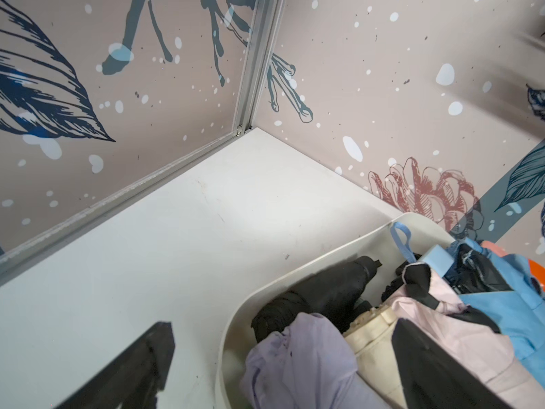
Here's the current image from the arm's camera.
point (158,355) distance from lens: 8.7 cm
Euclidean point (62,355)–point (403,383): 24.4 cm
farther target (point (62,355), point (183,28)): Point (183,28)
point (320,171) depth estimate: 50.4 cm
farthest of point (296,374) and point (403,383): Point (296,374)
